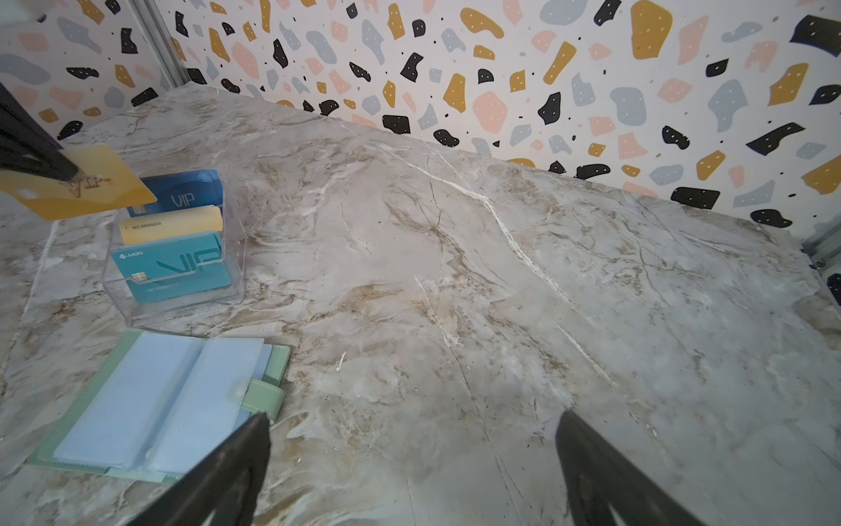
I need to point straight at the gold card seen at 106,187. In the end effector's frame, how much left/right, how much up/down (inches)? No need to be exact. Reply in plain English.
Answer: Aligning the claw with the gold card seen at 106,187 in the gripper's own frame takes 10 in to the left and 1 in up.
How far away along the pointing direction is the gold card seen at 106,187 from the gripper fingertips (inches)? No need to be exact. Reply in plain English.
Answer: In the gripper's forward direction, the gap from the tips to the gold card seen at 106,187 measures 7 in.
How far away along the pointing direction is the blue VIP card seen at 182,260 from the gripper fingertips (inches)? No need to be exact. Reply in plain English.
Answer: In the gripper's forward direction, the gap from the tips to the blue VIP card seen at 182,260 measures 8 in.
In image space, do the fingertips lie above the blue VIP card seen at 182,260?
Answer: No.
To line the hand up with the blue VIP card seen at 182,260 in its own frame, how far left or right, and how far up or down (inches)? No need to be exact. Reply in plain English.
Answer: The in-plane displacement from the gripper axis to the blue VIP card seen at 182,260 amounts to 9 in to the left and 2 in down.
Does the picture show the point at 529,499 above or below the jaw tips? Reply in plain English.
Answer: The point at 529,499 appears below the jaw tips in the picture.
